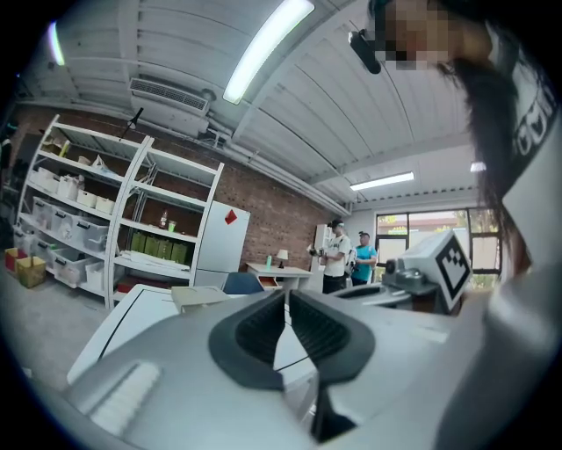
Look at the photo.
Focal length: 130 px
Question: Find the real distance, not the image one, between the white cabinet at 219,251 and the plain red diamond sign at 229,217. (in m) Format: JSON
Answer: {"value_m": 0.45}

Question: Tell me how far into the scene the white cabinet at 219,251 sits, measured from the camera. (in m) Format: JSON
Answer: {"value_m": 1.52}

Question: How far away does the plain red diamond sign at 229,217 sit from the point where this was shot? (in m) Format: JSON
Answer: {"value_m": 1.61}

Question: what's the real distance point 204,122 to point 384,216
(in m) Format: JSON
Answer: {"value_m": 4.71}

